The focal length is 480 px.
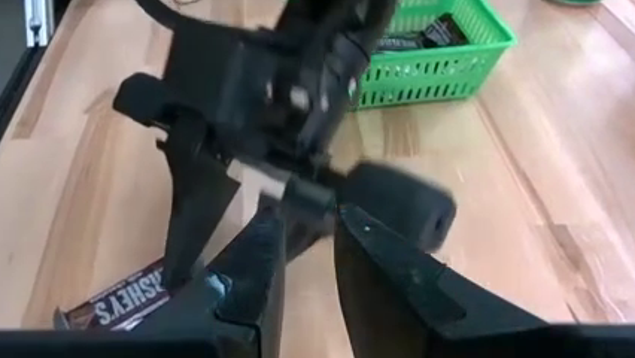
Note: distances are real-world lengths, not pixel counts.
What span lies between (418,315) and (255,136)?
6.96 inches

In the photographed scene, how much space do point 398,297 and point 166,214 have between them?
25.9 centimetres

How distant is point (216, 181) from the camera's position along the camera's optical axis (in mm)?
262

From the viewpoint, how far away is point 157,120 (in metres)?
0.257

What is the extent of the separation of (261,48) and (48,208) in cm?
21.0

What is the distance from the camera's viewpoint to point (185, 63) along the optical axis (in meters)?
0.195

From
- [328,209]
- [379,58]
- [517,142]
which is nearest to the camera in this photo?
[328,209]

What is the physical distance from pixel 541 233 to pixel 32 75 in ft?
1.357

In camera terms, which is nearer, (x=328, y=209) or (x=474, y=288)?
(x=474, y=288)

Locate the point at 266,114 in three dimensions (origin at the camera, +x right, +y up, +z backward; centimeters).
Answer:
(-2.2, 2.7, -20.3)

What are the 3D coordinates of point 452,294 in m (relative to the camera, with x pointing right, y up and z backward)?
(0.018, -0.016, -0.070)

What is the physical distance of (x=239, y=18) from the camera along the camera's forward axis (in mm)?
461

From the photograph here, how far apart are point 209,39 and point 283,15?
7.4cm

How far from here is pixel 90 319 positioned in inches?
9.90

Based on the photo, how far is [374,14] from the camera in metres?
0.246

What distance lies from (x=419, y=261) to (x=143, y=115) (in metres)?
0.214

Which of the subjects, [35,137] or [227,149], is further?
[35,137]

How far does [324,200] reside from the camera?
225 mm

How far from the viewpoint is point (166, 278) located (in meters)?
0.255

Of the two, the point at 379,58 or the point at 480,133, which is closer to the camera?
the point at 379,58

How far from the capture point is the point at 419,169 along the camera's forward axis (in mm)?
339

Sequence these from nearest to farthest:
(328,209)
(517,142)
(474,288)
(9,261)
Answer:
(474,288)
(328,209)
(9,261)
(517,142)

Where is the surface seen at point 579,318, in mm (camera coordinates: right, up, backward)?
(136, -73, -273)
